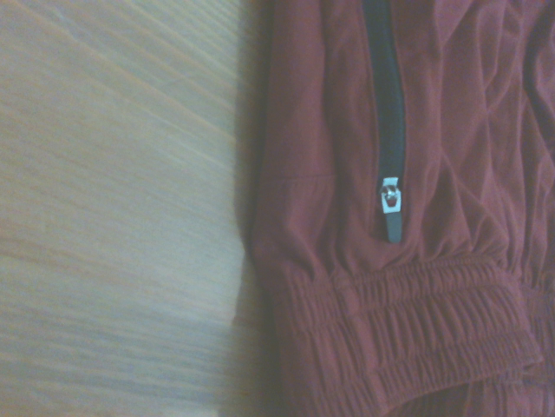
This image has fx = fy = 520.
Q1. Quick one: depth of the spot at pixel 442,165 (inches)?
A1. The spot at pixel 442,165 sits about 7.5 in away.

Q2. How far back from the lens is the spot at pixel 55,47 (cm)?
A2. Estimated at 12.5 cm.

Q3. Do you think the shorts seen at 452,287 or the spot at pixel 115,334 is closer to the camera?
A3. Should be the spot at pixel 115,334.

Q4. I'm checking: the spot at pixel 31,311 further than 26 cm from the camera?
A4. no

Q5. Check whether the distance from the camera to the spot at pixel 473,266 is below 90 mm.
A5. no

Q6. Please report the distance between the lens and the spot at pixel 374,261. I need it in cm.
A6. The depth is 17.0 cm.

